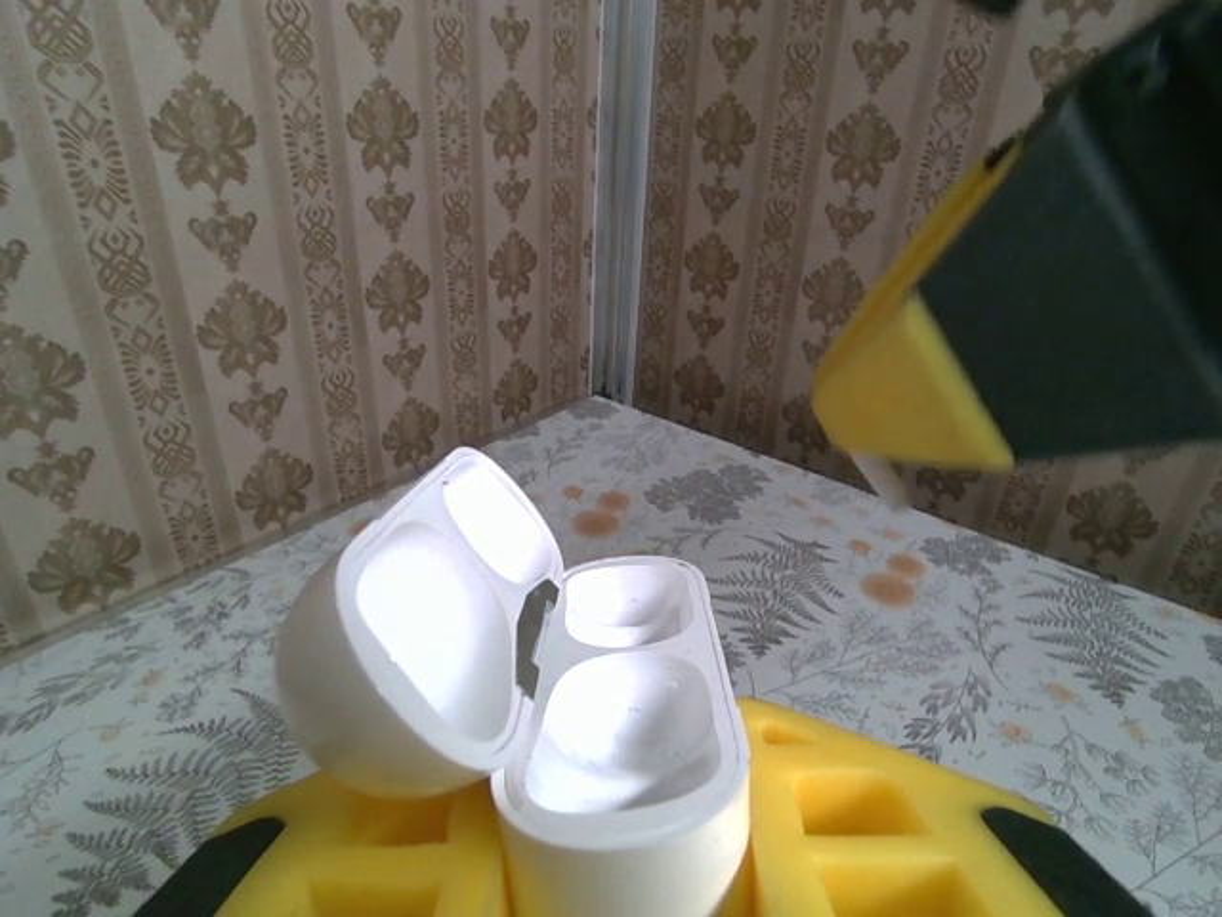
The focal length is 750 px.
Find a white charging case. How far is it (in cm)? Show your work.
Pixel: (447, 660)
Edges: (347, 549), (746, 844)
Apparent span = sqrt((746 - 347)^2 + (844 - 549)^2) = 496 px
True span: about 3.8 cm
Distance from the camera = focal length * true span / apparent span = 750 * 3.8 / 496 = 5.7 cm
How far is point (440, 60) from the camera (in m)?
0.609
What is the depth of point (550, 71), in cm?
70.6
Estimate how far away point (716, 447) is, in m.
0.769
